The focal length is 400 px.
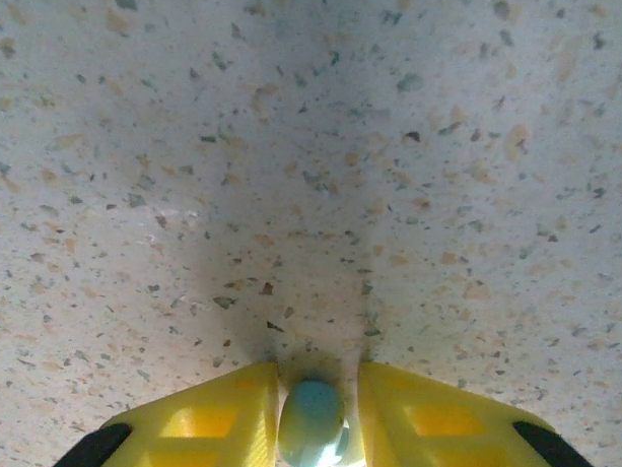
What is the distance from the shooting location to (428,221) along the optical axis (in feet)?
0.23

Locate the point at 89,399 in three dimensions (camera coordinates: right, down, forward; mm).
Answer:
(-57, 43, 101)

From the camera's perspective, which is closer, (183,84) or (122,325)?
(183,84)

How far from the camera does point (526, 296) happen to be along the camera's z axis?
0.08m

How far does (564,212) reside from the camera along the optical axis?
6.8 cm

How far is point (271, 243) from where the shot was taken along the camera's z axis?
0.07 metres

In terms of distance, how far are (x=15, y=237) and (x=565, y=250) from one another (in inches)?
4.11

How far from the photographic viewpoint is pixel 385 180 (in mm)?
67

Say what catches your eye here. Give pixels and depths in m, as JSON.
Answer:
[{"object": "speckled table", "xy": [312, 139], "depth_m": 0.064}, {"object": "pale blue earbud", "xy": [312, 426], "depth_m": 0.086}]

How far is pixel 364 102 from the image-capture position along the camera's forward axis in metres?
0.06

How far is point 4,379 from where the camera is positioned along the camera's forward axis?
99 mm

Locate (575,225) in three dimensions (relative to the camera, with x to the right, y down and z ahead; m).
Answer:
(0.047, -0.001, 0.069)

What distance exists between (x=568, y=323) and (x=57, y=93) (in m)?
0.10

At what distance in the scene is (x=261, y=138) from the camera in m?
0.07

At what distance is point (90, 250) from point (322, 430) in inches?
2.40

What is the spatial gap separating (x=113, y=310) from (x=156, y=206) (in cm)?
2.9

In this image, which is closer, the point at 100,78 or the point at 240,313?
the point at 100,78

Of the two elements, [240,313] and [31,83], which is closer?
[31,83]
